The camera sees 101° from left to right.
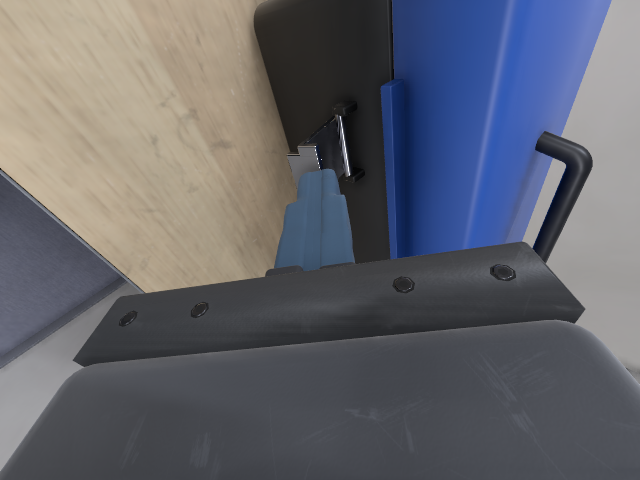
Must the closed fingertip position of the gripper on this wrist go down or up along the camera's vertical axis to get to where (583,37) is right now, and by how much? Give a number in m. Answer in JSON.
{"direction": "up", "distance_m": 0.106}

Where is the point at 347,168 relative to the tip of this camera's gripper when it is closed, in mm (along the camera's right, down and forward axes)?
(20, -22, 44)

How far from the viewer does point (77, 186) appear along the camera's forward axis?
164 millimetres

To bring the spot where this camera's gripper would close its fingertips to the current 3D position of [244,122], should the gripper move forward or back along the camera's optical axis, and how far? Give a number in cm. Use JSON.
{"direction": "forward", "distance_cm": 7.2}

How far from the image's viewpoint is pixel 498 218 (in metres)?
0.198

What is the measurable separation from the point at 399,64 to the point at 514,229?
22.3 cm

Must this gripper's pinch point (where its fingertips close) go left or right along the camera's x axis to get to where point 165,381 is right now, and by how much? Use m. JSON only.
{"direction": "left", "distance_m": 0.031}

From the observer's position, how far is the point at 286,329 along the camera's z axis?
0.188 ft

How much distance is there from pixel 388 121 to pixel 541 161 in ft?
0.607

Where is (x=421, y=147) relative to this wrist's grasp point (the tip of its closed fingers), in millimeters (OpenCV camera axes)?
(59, -24, 6)

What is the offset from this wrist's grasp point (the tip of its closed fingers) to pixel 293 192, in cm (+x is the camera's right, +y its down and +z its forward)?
(-2.9, -2.1, 13.5)

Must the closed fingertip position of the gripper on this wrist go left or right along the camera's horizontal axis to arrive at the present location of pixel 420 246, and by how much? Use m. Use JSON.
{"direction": "right", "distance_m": 0.078}

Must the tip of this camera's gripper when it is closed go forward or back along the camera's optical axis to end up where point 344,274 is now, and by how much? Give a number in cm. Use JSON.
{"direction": "back", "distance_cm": 8.4}

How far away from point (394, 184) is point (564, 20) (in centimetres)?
11.5

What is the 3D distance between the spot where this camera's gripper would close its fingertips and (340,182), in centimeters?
8.4

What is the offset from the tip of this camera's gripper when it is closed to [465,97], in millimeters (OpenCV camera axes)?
(68, -37, -25)

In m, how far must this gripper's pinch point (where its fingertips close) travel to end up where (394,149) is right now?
0.050

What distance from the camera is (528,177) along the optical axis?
8.74 inches

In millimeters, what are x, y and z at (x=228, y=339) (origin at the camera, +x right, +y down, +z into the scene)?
(-20, 22, 58)

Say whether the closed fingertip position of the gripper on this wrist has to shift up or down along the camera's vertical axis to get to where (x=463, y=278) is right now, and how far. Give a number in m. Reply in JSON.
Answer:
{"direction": "down", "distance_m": 0.039}
